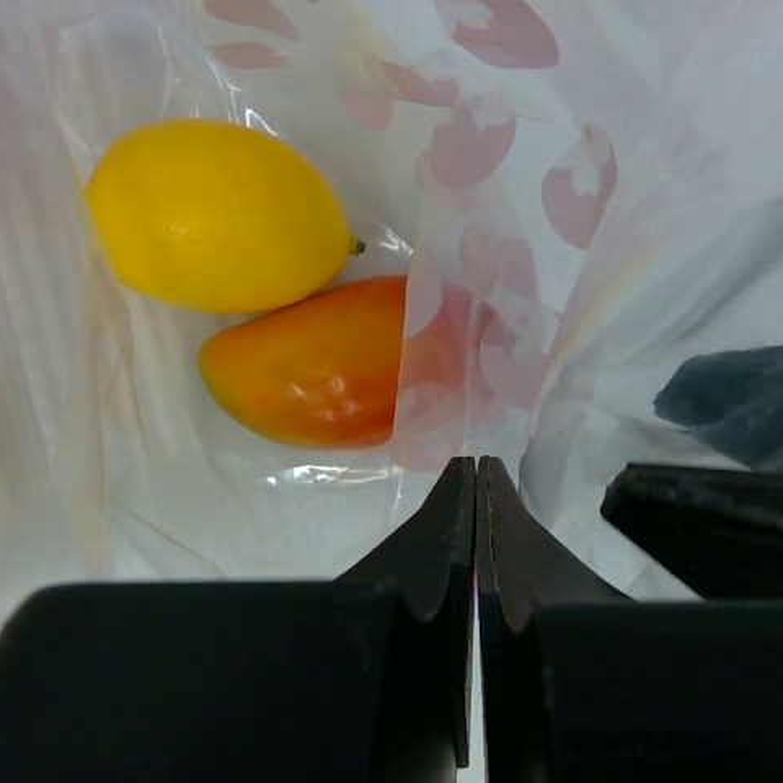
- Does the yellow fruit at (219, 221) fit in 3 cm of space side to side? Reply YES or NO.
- NO
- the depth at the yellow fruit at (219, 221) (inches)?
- Around 7.9 in
